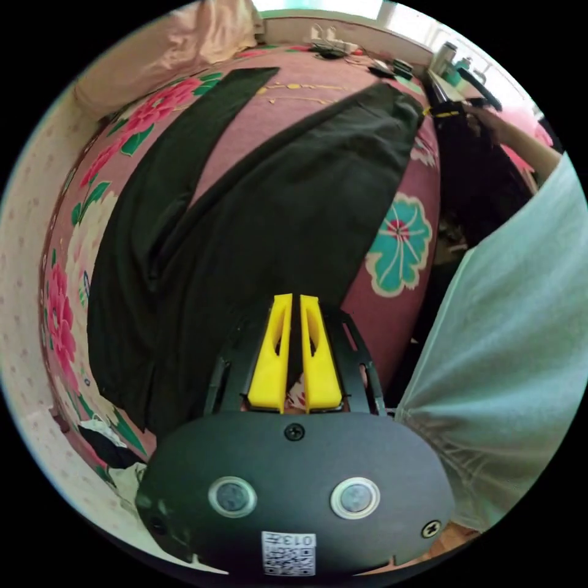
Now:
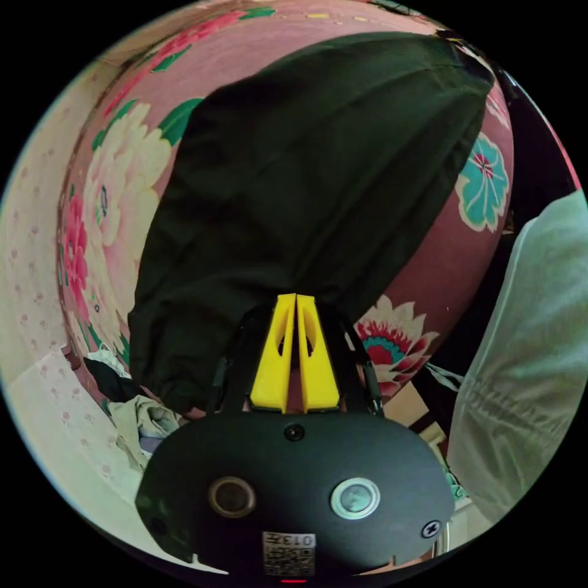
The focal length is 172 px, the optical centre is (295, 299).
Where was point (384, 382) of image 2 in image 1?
hidden
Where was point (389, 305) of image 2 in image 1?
hidden
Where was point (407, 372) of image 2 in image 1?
hidden
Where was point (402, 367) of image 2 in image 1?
hidden
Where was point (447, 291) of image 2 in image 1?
[373, 353]
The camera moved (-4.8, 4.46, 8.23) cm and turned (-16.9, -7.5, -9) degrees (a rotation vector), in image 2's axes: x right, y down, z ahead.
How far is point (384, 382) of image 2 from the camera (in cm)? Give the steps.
Same point in image 1: hidden, so can't triangulate
Depth: about 22.4 cm
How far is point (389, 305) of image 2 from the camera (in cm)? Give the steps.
Same point in image 1: hidden, so can't triangulate
Depth: about 19.1 cm
